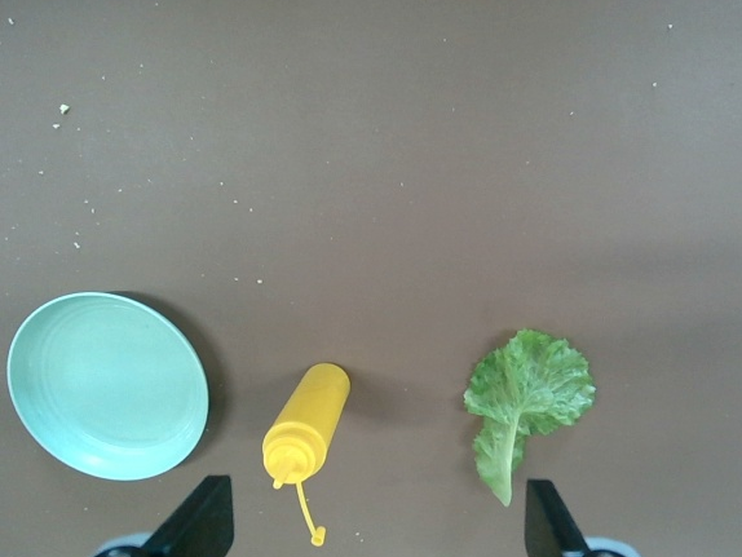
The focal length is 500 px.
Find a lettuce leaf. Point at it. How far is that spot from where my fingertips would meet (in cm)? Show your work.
Where the fingertips would meet: at (384, 490), depth ~ 16.4 cm
Lettuce leaf: at (530, 389), depth ~ 47.9 cm
Ahead = object depth - fingertip depth = 47.9 - 16.4 = 31.5 cm
Right of the fingertips ~ 11.9 cm
Down from the fingertips ~ 1.8 cm
Total distance = sqrt(ahead**2 + right**2 + down**2) = sqrt(31.5**2 + 11.9**2 + 1.8**2) = 33.7 cm
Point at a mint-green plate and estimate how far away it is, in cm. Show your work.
Position in the image: (107, 383)
Opposite edges: (13, 338), (201, 432)
Apparent size = sqrt((201 - 13)**2 + (432 - 338)**2) = 210 px
Actual size ~ 19.7 cm
Depth = focal length * actual size / apparent size = 500 * 19.7 / 210 = 46.9 cm
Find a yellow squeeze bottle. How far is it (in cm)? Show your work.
Position in the image: (297, 441)
Opposite edges: (262, 444), (326, 455)
Apparent size = sqrt((326 - 262)**2 + (455 - 444)**2) = 65 px
Actual size ~ 4.7 cm
Depth = focal length * actual size / apparent size = 500 * 4.7 / 65 = 36.2 cm
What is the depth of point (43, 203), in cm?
46.6
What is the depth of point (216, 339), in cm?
49.5
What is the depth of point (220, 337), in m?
0.49
